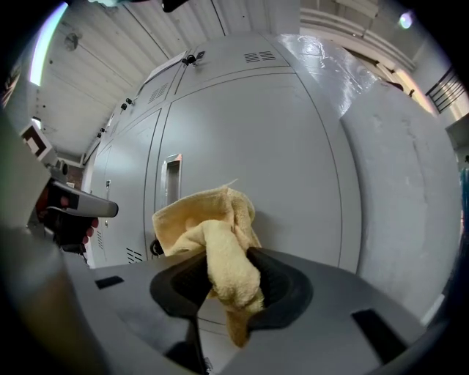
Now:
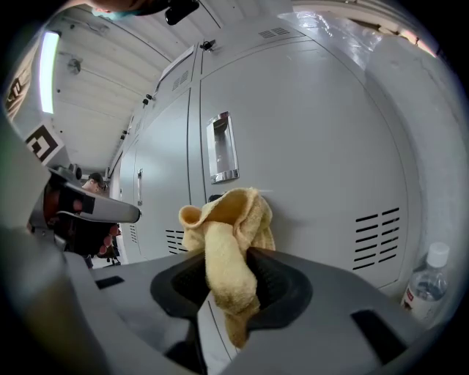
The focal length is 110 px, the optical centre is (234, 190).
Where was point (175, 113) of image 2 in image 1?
[144, 131]
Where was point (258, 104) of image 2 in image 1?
[207, 151]
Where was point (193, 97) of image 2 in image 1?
[161, 120]
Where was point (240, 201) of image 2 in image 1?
moved
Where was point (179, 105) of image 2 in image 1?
[148, 124]
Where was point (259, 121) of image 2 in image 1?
[203, 171]
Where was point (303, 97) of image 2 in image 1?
[251, 151]
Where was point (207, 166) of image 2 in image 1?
[158, 203]
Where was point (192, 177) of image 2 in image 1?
[146, 208]
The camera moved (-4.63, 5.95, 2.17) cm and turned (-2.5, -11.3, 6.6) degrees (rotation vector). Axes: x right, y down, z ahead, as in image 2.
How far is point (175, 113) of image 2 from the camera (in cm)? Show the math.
Same point in image 1: (144, 131)
Lens distortion: too large to triangulate
Estimated depth ≈ 20.9 cm
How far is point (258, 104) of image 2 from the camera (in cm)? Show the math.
Same point in image 1: (207, 151)
Lens distortion: too large to triangulate
Estimated depth ≈ 12.6 cm
